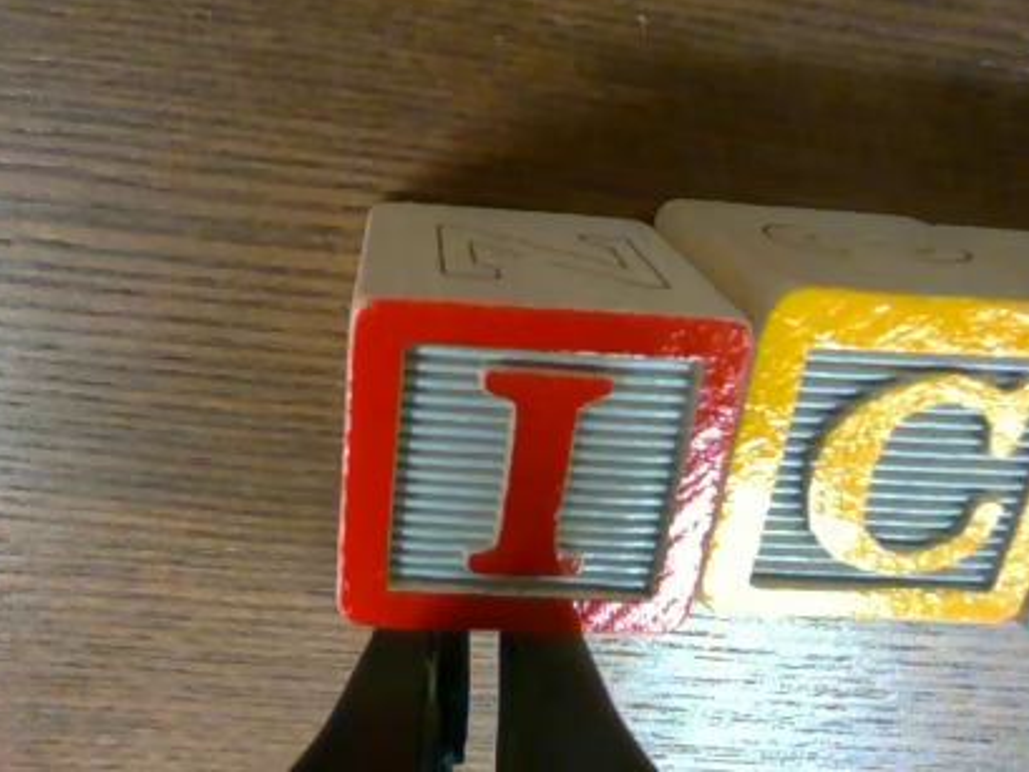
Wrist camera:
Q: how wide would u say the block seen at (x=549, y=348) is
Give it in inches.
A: About 1.2 in, judging by the image.
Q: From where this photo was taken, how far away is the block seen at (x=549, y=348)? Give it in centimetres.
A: Maybe 5.9 cm.
